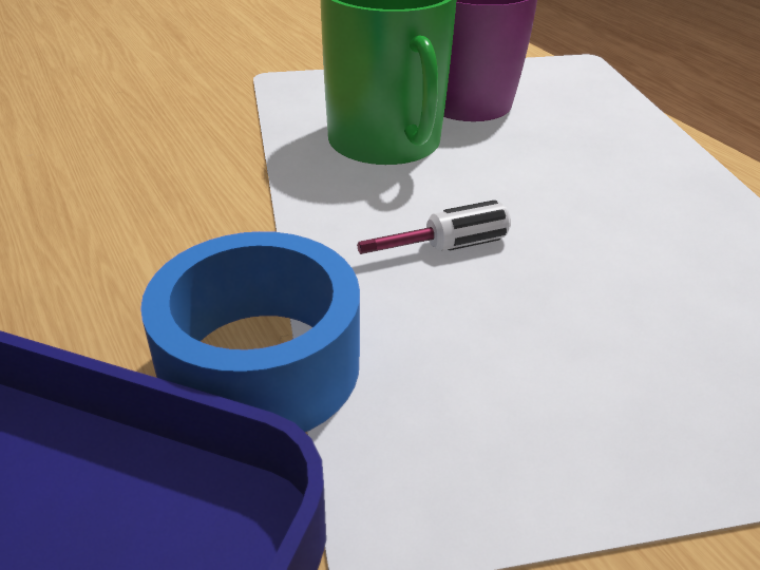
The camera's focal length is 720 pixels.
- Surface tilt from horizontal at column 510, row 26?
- Approximately 88°.
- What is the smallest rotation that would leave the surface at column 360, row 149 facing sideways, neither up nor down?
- Approximately 3°.
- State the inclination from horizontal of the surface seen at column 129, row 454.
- Approximately 0°.
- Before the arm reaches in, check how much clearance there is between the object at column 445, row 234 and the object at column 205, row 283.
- Approximately 1.8 in.
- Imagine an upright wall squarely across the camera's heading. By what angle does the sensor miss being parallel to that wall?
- Approximately 39°.
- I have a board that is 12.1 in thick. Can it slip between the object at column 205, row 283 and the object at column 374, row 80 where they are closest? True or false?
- False.
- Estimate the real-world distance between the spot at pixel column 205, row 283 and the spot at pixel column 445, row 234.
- Approximately 5.8 in.
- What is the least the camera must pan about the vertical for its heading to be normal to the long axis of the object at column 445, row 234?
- Approximately 21°.
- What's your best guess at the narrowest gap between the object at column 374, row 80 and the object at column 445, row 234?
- Approximately 2.7 in.
